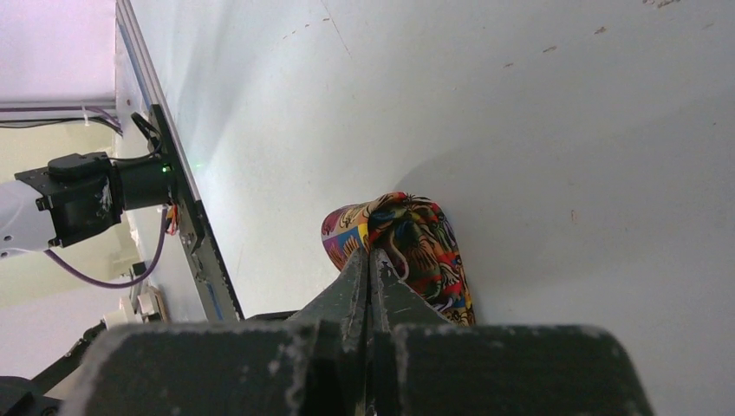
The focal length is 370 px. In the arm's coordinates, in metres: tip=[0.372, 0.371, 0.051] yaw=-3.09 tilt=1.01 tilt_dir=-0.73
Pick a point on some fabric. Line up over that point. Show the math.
Fabric: pixel (399, 224)
Going straight down, the gripper lands at: (398, 243)
Error right in the image ≈ 0.003 m
Error up in the image ≈ 0.010 m
Image right, in the arm's axes = (cos(yaw), sin(yaw)) = (cos(-3.09), sin(-3.09)) = (-0.999, -0.052)
Image up, in the arm's axes = (-sin(yaw), cos(yaw)) = (0.052, -0.999)
Move = error right × image right + error up × image up = 0.003 × (-0.999, -0.052) + 0.010 × (0.052, -0.999) = (-0.002, -0.010) m
Goal = tip + move = (0.372, 0.371) + (-0.002, -0.010) = (0.370, 0.361) m
Length of the move = √((-0.002)² + (-0.010)²) = 0.010 m
Lined up to begin with (within 0.02 m)? 0.010 < 0.02, so yes
